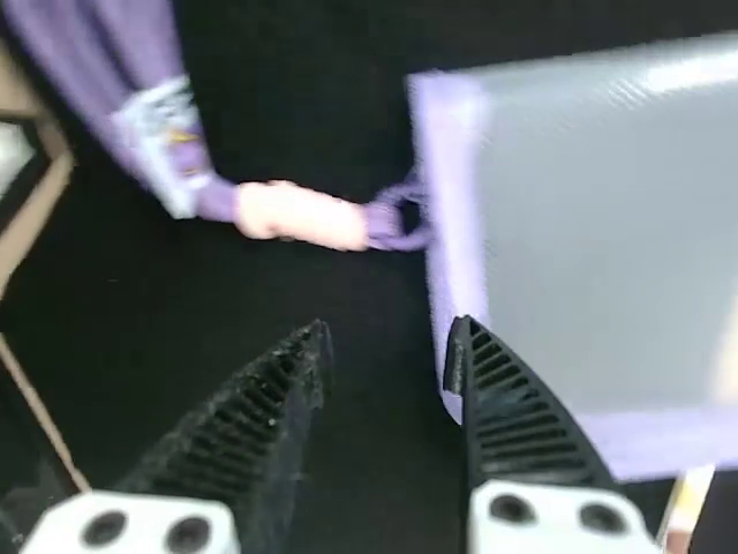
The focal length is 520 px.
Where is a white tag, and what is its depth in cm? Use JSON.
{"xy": [157, 121], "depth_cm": 15.8}
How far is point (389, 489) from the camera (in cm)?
19.6
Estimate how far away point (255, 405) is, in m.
0.105
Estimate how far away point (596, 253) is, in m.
0.173
